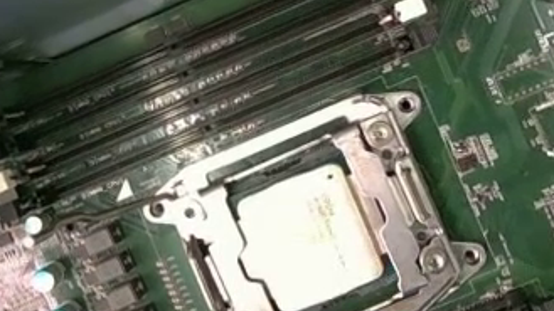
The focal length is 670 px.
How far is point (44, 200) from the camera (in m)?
0.233
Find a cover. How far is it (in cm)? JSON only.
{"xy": [426, 217], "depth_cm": 22.0}
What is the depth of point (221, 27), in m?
0.230
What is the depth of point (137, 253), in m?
0.234
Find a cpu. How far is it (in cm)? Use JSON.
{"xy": [308, 234], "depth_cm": 22.1}
